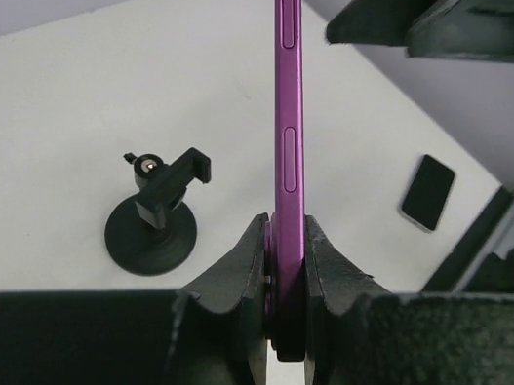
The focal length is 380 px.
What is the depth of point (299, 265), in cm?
10.5
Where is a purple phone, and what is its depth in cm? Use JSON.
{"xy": [285, 245], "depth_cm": 10.6}
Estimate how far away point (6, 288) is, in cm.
41.6
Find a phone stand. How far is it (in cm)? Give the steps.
Position in the image: (136, 243)
Edge pixels: (123, 201), (194, 218)
Span in pixels = √((194 − 123)² + (218 − 201)²) = 73 px
Actual span ≈ 9.2 cm
Depth = focal length × actual span ÷ span in pixels = 380 × 9.2 ÷ 73 = 47.9 cm
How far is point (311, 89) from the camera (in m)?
0.701
